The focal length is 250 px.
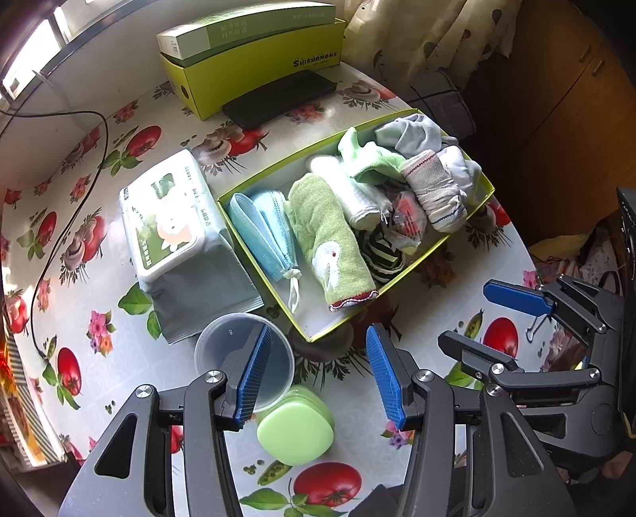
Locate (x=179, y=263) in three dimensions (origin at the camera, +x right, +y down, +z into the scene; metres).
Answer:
(-0.100, -0.003, 0.159)

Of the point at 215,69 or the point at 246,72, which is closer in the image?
the point at 215,69

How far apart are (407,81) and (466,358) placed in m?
0.508

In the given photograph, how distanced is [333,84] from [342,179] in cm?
22.0

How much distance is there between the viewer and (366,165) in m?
0.184

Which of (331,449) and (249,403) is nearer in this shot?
(249,403)

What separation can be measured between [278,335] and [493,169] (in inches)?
40.59

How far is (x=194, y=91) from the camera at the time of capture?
0.746ft

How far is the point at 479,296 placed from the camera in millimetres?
232

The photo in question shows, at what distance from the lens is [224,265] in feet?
0.577

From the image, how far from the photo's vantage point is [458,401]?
0.215 ft

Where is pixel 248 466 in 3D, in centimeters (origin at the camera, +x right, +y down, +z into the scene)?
(-6.7, 19.6, 17.4)

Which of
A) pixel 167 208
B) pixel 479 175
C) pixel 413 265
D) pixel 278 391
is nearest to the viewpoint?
pixel 278 391

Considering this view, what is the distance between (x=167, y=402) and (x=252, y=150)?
0.901 feet

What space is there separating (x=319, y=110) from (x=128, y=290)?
13.10 inches

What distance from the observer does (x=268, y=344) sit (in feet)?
0.384

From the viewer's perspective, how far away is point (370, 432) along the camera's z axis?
191 millimetres

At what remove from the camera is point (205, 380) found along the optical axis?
76mm

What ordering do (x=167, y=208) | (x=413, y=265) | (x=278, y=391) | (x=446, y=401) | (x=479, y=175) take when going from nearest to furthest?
(x=446, y=401) → (x=278, y=391) → (x=167, y=208) → (x=413, y=265) → (x=479, y=175)

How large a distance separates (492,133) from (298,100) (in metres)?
0.794

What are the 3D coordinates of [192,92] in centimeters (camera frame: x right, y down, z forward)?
(-16.1, -22.7, 22.7)

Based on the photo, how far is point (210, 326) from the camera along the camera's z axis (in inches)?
5.99

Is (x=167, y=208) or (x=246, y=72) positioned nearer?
(x=167, y=208)
